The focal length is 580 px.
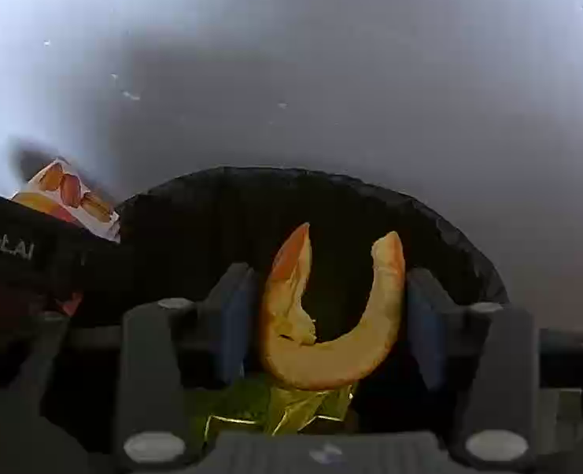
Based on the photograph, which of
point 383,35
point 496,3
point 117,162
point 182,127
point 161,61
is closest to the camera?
point 496,3

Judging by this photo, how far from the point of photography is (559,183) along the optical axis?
32.1cm

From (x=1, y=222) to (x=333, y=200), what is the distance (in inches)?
10.14

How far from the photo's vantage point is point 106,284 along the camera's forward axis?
0.515ft

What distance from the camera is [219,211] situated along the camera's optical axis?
38.2 centimetres

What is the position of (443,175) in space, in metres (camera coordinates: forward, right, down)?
(0.348, 0.092, -0.036)

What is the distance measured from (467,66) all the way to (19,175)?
468mm

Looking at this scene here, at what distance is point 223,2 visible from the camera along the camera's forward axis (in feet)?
0.965

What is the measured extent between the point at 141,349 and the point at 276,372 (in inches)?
1.94

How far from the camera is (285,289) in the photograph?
0.139 m

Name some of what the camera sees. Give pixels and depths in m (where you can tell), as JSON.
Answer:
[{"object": "black bin", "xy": [302, 199], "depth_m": 0.370}, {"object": "snack wrapper", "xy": [68, 190], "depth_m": 0.213}, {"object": "yellow-green wrapper", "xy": [278, 410]}, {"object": "curved orange peel", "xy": [332, 365]}]

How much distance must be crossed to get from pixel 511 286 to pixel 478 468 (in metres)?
0.388

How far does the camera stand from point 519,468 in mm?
57

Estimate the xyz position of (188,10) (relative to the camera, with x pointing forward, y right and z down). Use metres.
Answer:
(0.307, -0.059, -0.124)

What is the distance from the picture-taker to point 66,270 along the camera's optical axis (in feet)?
0.464

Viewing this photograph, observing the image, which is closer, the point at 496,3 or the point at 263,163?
the point at 496,3

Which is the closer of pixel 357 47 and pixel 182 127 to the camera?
pixel 357 47

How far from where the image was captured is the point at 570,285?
39.7 cm
